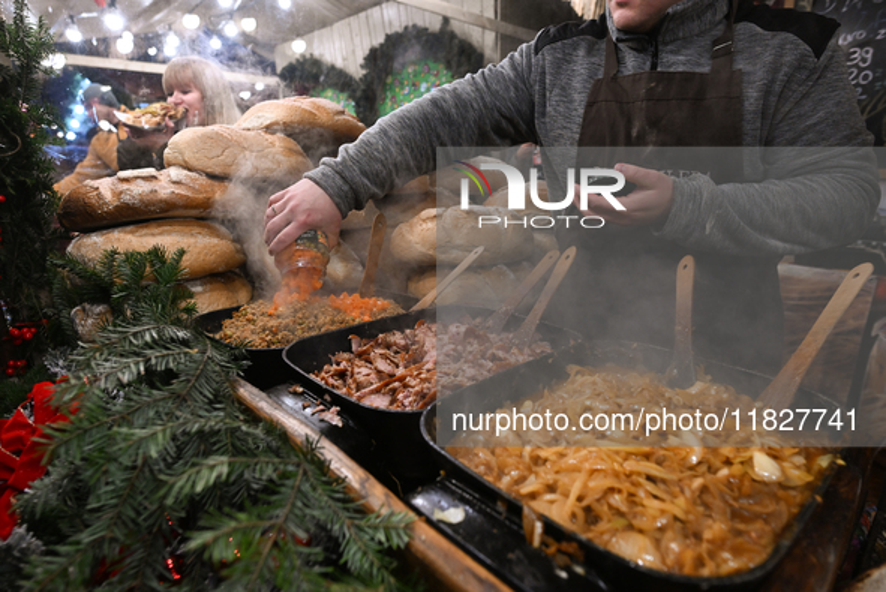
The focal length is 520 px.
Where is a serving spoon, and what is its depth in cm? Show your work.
Location: (814, 340)
Opposite edges: (768, 406), (867, 264)
Size in pixels = √((867 - 768)² + (406 - 264)²) = 173 px
Physical size ≈ 24.7 cm
Depth = focal length · physical size / size in pixels = 520 · 24.7 / 173 = 74.2 cm
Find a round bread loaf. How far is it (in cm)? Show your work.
Location: (170, 237)
Opposite edges: (72, 240), (242, 249)
Size in pixels = √((242 - 72)² + (249 - 240)²) = 170 px
Physical size ≈ 42.3 cm
Depth = focal length · physical size / size in pixels = 520 · 42.3 / 170 = 129.4 cm
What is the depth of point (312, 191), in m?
1.069
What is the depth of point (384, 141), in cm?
114.7
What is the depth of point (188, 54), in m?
1.551
